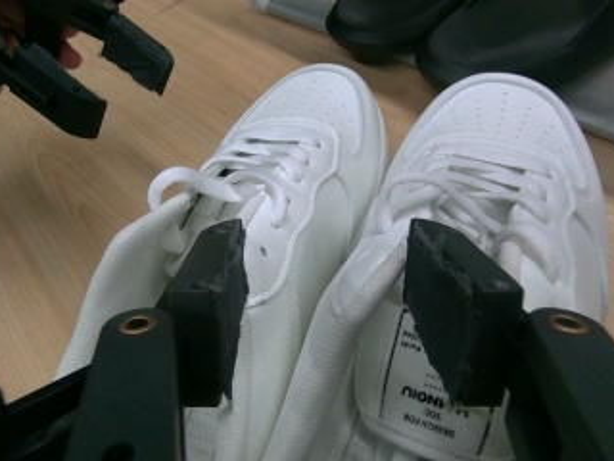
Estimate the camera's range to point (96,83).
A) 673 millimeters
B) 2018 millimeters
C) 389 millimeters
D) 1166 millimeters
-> C
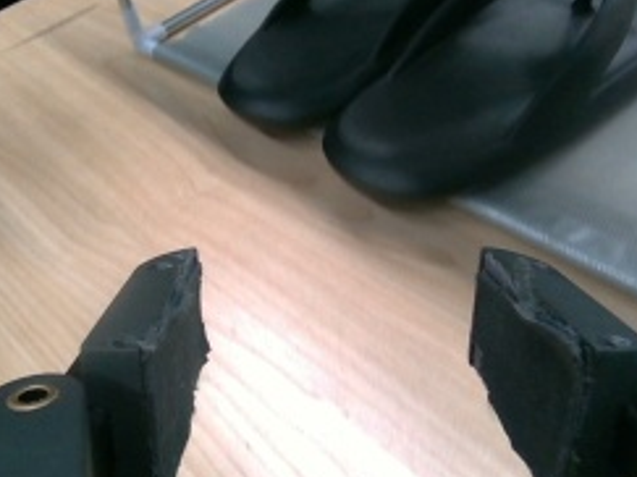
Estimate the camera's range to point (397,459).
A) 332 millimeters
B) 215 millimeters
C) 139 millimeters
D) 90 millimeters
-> B
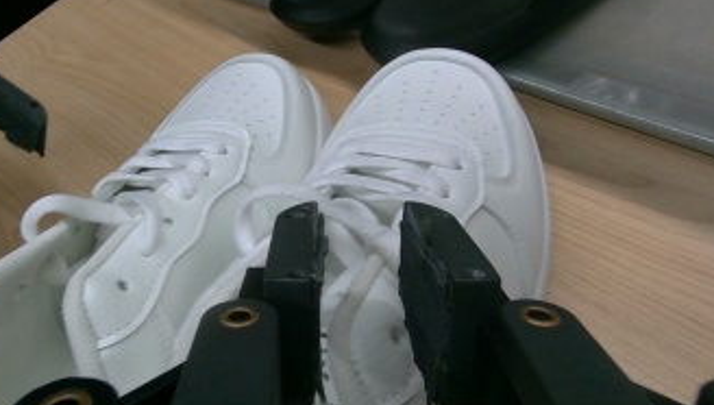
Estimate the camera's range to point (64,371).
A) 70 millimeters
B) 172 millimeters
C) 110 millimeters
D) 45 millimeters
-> B
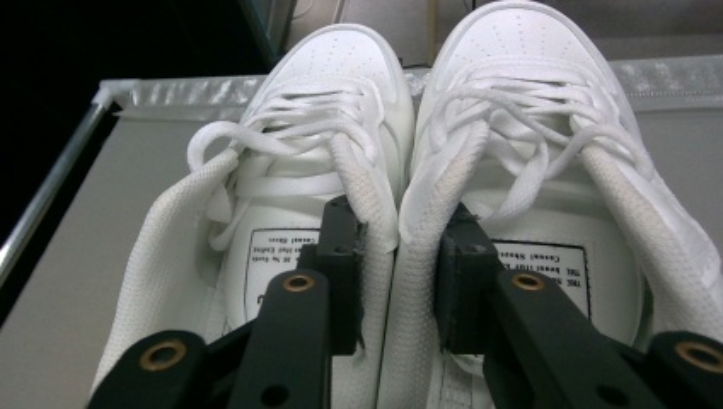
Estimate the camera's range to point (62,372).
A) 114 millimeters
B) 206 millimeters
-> B
